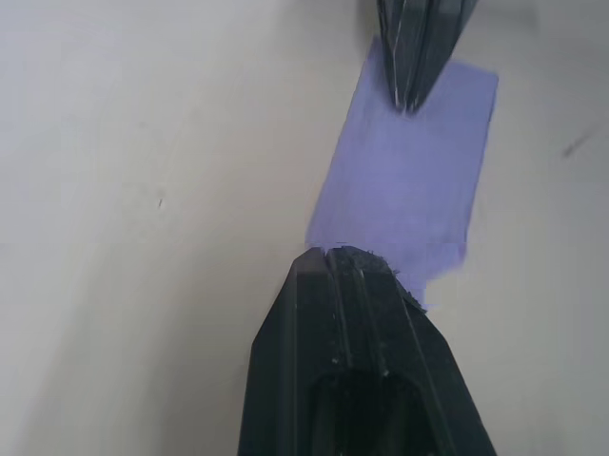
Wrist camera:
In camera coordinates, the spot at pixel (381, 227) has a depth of 0.10 m.
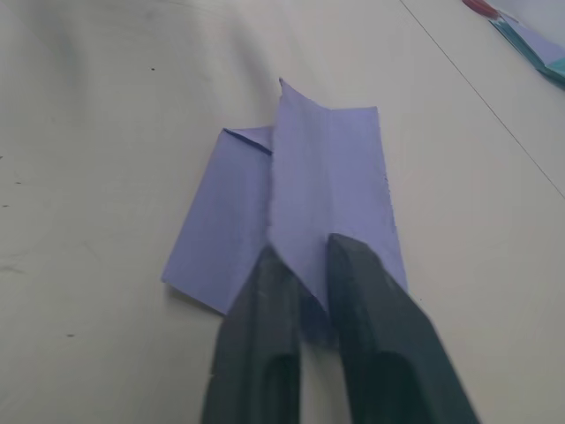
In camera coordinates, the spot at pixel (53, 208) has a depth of 0.10 m.
